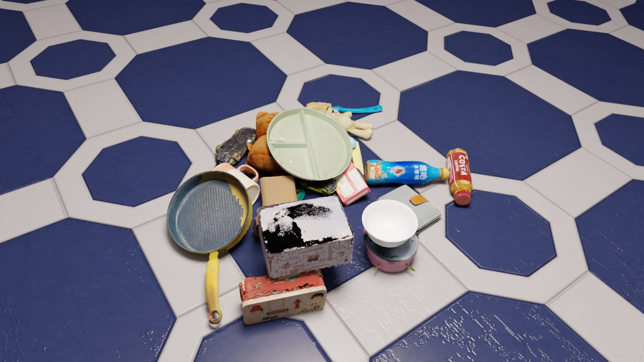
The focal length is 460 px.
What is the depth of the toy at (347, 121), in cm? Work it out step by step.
Opposite edges: (327, 109), (372, 135)
Physical size ~ 15.2 cm
Size in pixels = sqrt((372 - 327)**2 + (135 - 109)**2) = 52 px
Distance = focal length * physical size / size in pixels = 460 * 15.2 / 52 = 134.5 cm
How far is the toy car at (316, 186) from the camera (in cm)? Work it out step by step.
Opposite edges: (300, 184), (337, 182)
Physical size ~ 9.4 cm
Size in pixels = sqrt((337 - 300)**2 + (184 - 182)**2) = 37 px
Distance = focal length * physical size / size in pixels = 460 * 9.4 / 37 = 116.9 cm
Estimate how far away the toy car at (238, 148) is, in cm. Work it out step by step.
Opposite edges: (216, 163), (255, 131)
Physical size ~ 13.9 cm
Size in pixels = sqrt((255 - 216)**2 + (163 - 131)**2) = 50 px
Distance = focal length * physical size / size in pixels = 460 * 13.9 / 50 = 127.9 cm
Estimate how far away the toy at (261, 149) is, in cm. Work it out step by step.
Opposite edges: (265, 111), (274, 175)
Physical size ~ 17.4 cm
Size in pixels = sqrt((274 - 265)**2 + (175 - 111)**2) = 65 px
Distance = focal length * physical size / size in pixels = 460 * 17.4 / 65 = 123.1 cm
